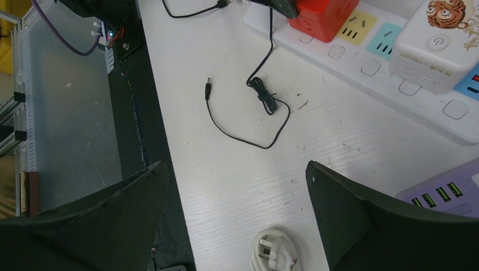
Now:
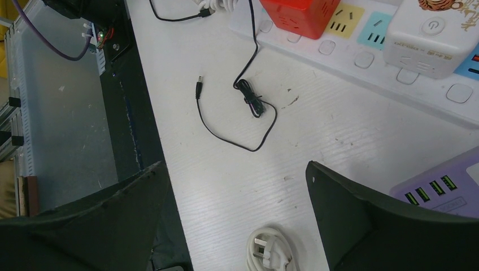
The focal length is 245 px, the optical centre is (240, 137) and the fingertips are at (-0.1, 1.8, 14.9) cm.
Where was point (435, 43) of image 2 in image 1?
[438, 58]
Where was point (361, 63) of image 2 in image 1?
[367, 70]
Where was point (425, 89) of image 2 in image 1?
[424, 102]
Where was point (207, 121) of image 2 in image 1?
[217, 121]
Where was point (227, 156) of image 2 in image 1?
[234, 157]
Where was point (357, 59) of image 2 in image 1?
[364, 66]
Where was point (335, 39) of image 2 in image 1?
[345, 45]
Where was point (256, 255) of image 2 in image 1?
[262, 256]
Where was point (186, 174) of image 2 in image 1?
[192, 174]
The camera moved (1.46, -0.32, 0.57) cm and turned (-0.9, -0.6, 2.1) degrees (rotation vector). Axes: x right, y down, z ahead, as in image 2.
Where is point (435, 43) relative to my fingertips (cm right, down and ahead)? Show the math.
In image 1: (438, 58)
Lens distortion: small
Without the rotation = (438, 58) rotated by (0.9, 0.6, -2.1) degrees = (440, 46)
Shift in x = 440 - 435 = 5 px, too small to triangulate
Depth ≈ 17.6 cm
Right of the camera ≈ 14.3 cm
Down from the camera ≈ -6.9 cm
From the fingertips = (right, down, depth) - fingertips = (14.3, -6.9, 17.6) - (-0.1, 1.8, 14.9) = (14.4, -8.7, 2.7) cm
Between the fingers? no
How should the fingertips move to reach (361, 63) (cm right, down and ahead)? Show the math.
In image 1: (367, 70)
Lens distortion: small
Without the rotation = (367, 70) rotated by (0.9, 0.6, -2.1) degrees = (368, 61)
Shift in x = 368 - 361 = 7 px, too small to triangulate
Depth ≈ 25.3 cm
Right of the camera ≈ 12.7 cm
Down from the camera ≈ -7.7 cm
From the fingertips = (right, down, depth) - fingertips = (12.7, -7.7, 25.3) - (-0.1, 1.8, 14.9) = (12.8, -9.5, 10.4) cm
Between the fingers? no
